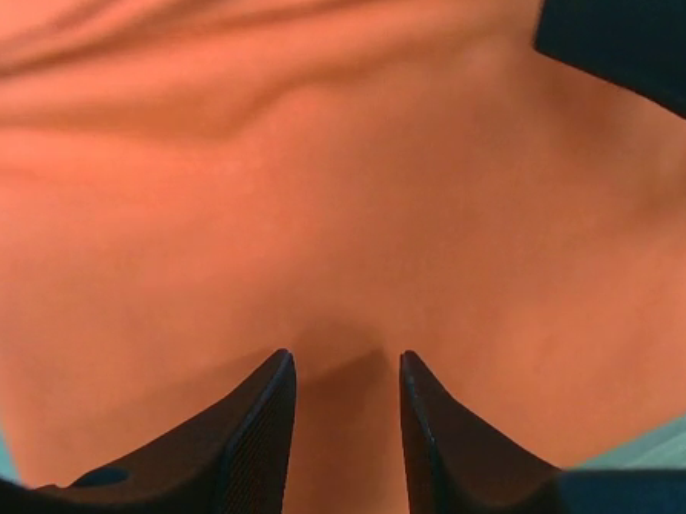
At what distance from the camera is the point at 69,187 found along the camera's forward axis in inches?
6.03

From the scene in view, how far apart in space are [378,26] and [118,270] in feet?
0.296

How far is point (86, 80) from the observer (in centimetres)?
14.5

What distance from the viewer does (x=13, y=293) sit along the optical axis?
0.150 metres

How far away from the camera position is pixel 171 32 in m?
0.148

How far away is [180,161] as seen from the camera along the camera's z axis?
0.155m

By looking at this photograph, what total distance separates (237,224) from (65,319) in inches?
1.92

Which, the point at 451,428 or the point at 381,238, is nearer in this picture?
the point at 451,428

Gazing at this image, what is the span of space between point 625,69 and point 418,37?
6.0 centimetres

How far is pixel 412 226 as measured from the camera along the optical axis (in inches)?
6.56

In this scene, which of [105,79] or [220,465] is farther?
[105,79]

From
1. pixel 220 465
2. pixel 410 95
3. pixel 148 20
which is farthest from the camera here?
pixel 410 95

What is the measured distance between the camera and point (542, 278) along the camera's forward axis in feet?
0.570

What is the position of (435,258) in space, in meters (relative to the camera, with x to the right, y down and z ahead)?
(0.026, 0.001, 0.168)

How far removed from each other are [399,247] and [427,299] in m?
0.017

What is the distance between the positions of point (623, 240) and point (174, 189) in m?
0.130

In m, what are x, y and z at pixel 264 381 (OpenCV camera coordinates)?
(-0.016, 0.025, 0.120)

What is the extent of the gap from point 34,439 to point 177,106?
0.088 metres

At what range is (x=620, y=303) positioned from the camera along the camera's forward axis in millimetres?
178

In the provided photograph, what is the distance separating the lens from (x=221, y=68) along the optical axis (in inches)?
5.85

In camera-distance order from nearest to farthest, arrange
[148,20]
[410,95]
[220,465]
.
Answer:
1. [220,465]
2. [148,20]
3. [410,95]

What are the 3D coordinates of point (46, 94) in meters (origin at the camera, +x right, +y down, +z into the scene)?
(-0.069, -0.038, 0.144)

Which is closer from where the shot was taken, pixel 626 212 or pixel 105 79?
pixel 105 79
